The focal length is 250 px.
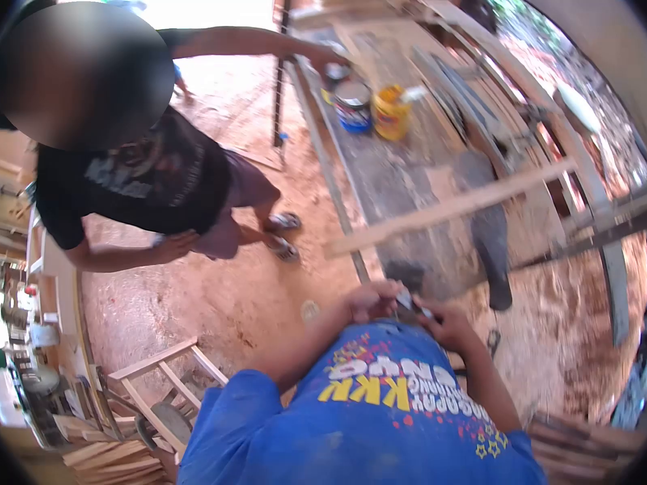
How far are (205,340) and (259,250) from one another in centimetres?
71.6

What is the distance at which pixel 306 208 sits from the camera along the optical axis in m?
1.527

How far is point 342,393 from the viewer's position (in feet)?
0.777

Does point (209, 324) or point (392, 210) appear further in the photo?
point (209, 324)

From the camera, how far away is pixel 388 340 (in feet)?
1.197

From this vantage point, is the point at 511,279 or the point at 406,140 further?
the point at 511,279

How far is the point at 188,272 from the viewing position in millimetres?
1537

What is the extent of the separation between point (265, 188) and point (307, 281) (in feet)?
2.127

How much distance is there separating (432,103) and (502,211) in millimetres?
417

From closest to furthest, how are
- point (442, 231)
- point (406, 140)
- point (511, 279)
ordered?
point (442, 231)
point (406, 140)
point (511, 279)

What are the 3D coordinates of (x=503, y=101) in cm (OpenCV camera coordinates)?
(65.3, -50.5, 60.8)

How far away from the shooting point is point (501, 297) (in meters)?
0.478

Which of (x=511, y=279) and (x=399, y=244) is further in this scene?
(x=511, y=279)

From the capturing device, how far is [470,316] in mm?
1261

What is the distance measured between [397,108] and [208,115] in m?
1.956

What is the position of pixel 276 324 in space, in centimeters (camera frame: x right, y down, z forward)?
(-27.9, 48.8, 139.6)

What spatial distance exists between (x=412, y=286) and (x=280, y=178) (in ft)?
4.137

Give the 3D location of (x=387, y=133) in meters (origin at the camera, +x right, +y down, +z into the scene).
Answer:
(0.179, -0.303, 0.627)

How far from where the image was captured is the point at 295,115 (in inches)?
60.79

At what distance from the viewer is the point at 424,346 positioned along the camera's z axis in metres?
0.358

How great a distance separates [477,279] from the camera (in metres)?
0.540

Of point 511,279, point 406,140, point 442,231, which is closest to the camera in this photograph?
point 442,231

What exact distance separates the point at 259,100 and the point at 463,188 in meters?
1.801
